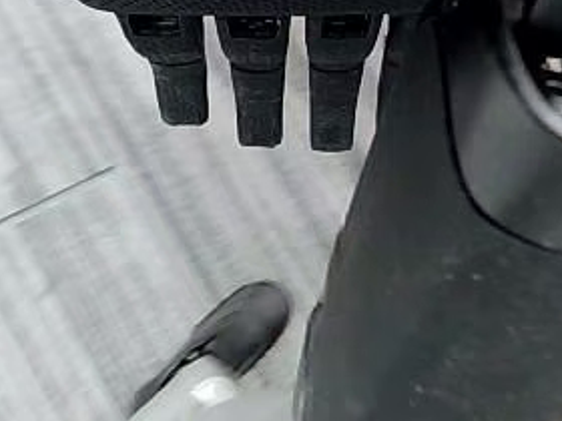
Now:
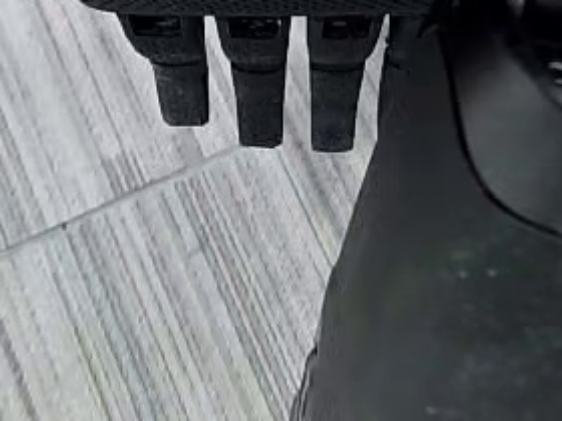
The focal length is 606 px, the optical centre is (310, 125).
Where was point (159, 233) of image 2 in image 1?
[1, 278]
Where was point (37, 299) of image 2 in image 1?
out of view
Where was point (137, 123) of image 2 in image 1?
out of view
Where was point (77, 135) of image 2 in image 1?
out of view
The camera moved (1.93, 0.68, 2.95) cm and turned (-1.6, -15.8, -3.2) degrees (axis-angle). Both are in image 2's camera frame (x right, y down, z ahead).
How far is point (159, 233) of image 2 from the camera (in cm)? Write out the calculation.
Match in image 1: (1, 278)
Lens distortion: small
Without the rotation = (1, 278) rotated by (1.6, 15.8, 3.2) degrees = (184, 235)
Shift in x = 184 - 159 = 25 px
Pixels from centre = 184 - 310 = -126 px
Depth = (focal length · move right - pixels from centre · move ahead) / shift = (606 · 1.93 - (-126) · 2.95) / 25 = (1169.58 - (-371.7)) / 25 = 1541.28 / 25 = 61.7 cm
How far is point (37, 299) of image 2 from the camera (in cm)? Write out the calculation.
Match in image 1: out of view, so can't triangulate
Estimated depth ≈ 60.3 cm
